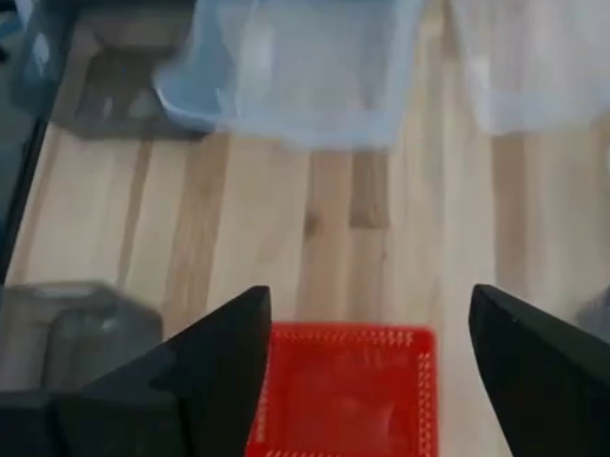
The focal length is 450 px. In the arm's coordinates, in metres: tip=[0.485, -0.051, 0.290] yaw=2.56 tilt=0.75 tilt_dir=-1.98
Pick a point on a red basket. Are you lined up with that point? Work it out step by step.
Red basket: at (345, 394)
Where the gripper would land, going straight down: (396, 375)
Gap right in the image ≈ -0.043 m
Gap up in the image ≈ -0.014 m
Image right, in the arm's axes = (cos(yaw), sin(yaw)) = (cos(2.56), sin(2.56)) = (-0.836, 0.549)
Image up, in the arm's axes = (-sin(yaw), cos(yaw)) = (-0.549, -0.836)
Move = gap right × image right + gap up × image up = -0.043 × (-0.836, 0.549) + (-0.014) × (-0.549, -0.836) = (0.044, -0.012) m
New position = tip + move = (0.485, -0.051) + (0.044, -0.012) = (0.529, -0.063) m
Distance to move = √(0.044² + (-0.012)²) = 0.046 m
Lined up (within 0.02 m)? 0.046 ≥ 0.02, so no
